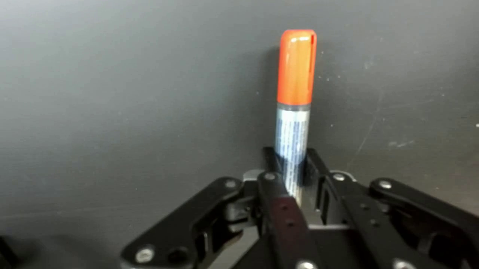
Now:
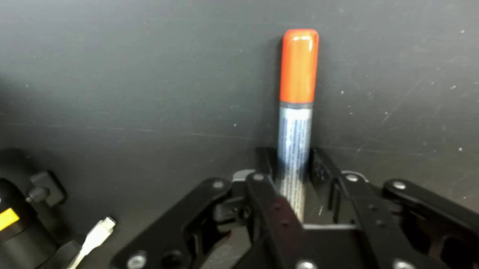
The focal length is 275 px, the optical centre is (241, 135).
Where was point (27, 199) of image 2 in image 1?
out of view
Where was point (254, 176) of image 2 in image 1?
on the gripper
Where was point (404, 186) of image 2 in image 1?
on the gripper
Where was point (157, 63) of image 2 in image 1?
hidden
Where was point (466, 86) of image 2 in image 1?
hidden
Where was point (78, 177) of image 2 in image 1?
out of view
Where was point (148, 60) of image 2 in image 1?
hidden
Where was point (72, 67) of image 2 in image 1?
hidden
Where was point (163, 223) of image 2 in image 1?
on the gripper
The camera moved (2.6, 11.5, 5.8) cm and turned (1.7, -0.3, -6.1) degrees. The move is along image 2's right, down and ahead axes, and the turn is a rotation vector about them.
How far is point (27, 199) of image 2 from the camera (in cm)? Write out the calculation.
Same point in image 1: out of view, so can't triangulate
Depth ≈ 17.4 cm
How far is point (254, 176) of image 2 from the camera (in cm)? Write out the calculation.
Same point in image 1: it moves with the camera, so can't triangulate
Depth ≈ 12.8 cm
